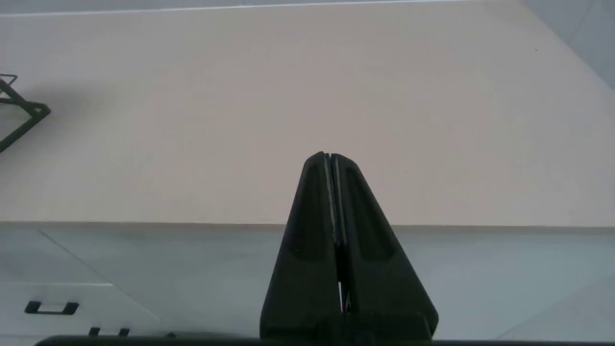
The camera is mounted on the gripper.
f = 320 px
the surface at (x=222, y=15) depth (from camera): 27 inches
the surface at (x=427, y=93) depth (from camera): 19 inches
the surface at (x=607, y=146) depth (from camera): 16 inches
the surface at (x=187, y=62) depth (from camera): 24 inches
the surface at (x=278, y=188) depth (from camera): 15 inches
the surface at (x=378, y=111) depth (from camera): 19 inches
